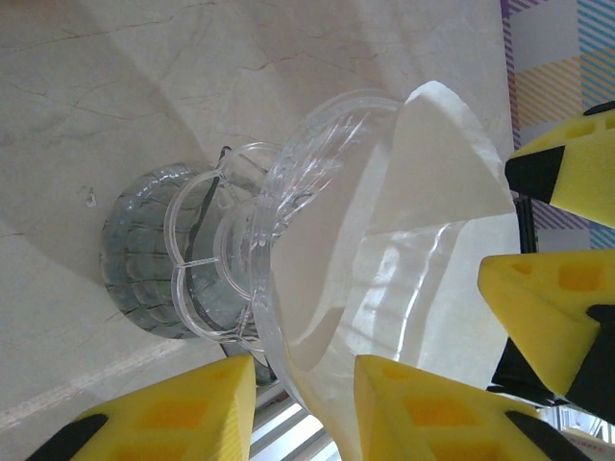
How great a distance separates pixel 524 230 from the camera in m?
0.560

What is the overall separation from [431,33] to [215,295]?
0.421m

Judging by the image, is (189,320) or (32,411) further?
(32,411)

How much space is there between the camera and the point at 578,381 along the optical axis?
0.098 metres

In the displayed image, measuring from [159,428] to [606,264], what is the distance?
0.360 feet

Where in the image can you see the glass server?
[144, 259]

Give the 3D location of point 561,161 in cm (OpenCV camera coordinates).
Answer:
(10.2, -2.8, 14.7)

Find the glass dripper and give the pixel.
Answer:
[317, 134]

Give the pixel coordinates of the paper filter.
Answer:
(442,154)

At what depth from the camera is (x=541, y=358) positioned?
0.344ft

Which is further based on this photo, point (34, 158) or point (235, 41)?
point (235, 41)

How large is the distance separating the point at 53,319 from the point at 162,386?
17.6 cm

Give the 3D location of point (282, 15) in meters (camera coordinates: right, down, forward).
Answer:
(-0.016, -0.173, 0.300)

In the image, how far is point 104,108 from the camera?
0.221 meters

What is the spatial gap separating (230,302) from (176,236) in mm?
36

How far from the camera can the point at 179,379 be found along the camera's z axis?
0.246ft

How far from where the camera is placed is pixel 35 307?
0.202 m

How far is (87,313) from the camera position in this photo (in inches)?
8.59

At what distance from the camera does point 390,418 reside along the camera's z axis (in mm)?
61

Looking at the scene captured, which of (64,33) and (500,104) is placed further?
(500,104)
